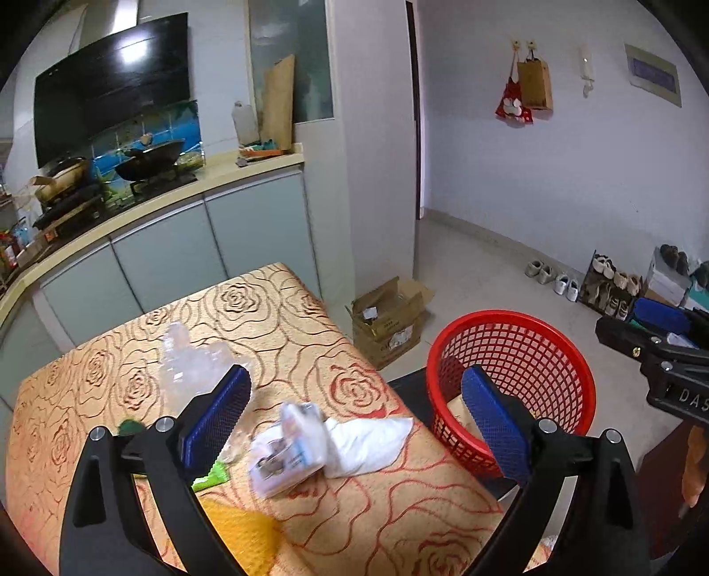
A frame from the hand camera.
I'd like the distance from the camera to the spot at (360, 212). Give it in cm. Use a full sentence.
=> From the viewpoint of this photo, the spot at (360, 212) is 86.1 centimeters away.
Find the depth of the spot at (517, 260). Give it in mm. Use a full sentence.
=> Seen from the camera, the spot at (517, 260) lies at a depth of 1684 millimeters.
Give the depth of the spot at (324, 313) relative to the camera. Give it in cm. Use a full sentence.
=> The depth of the spot at (324, 313) is 33.2 centimeters.
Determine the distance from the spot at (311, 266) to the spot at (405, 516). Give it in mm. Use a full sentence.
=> The vector from the spot at (311, 266) to the spot at (405, 516) has a length of 1103 millimeters.
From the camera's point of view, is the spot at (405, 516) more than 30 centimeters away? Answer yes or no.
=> No
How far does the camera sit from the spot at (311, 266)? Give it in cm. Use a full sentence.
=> The estimated depth of the spot at (311, 266) from the camera is 118.7 centimeters.
